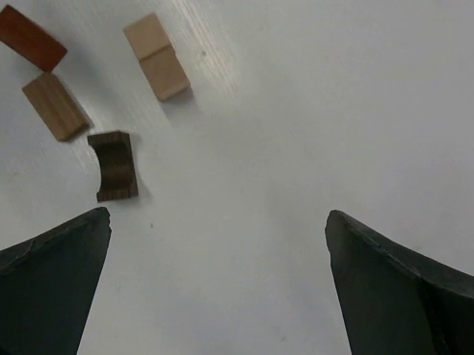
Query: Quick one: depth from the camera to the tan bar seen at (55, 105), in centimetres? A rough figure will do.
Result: 34 centimetres
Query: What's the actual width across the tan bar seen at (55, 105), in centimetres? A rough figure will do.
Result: 3 centimetres
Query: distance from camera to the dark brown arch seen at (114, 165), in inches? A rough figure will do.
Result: 13 inches
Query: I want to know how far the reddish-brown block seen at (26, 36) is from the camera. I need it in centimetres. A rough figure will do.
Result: 33 centimetres
